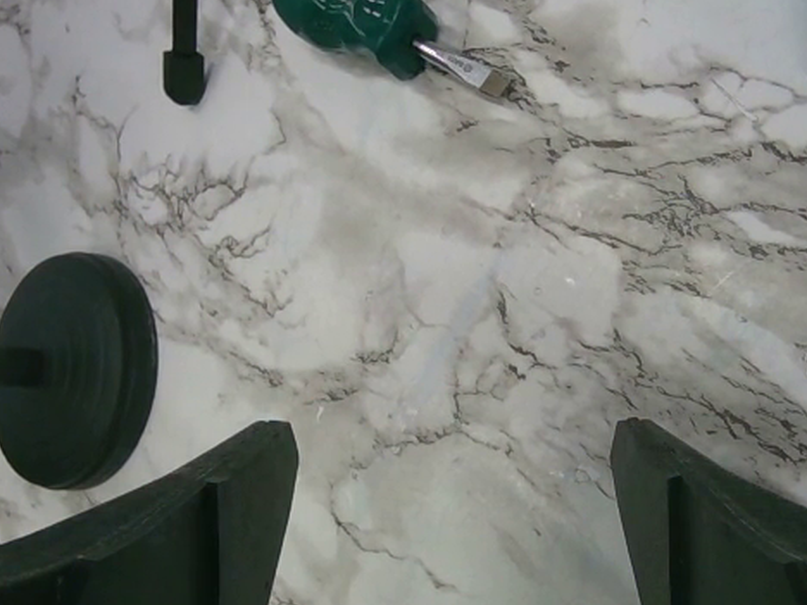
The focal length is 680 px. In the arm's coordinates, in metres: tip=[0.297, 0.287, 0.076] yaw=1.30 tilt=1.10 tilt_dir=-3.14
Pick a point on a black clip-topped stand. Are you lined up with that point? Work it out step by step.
Black clip-topped stand: pixel (68, 369)
Spot straight below the gripper: (557, 442)
Error right in the image ≈ -0.219 m
Error up in the image ≈ 0.036 m
Image right, in the arm's axes = (cos(yaw), sin(yaw)) = (cos(1.30), sin(1.30)) = (0.267, 0.964)
Image up, in the arm's axes = (-sin(yaw), cos(yaw)) = (-0.964, 0.267)
Move = error right × image right + error up × image up = -0.219 × (0.267, 0.964) + 0.036 × (-0.964, 0.267) = (-0.093, -0.202) m
Goal = tip + move = (0.297, 0.287) + (-0.093, -0.202) = (0.204, 0.085) m
Distance to move = √((-0.093)² + (-0.202)²) = 0.222 m
Lined up (within 0.02 m)? 0.222 ≥ 0.02, so no
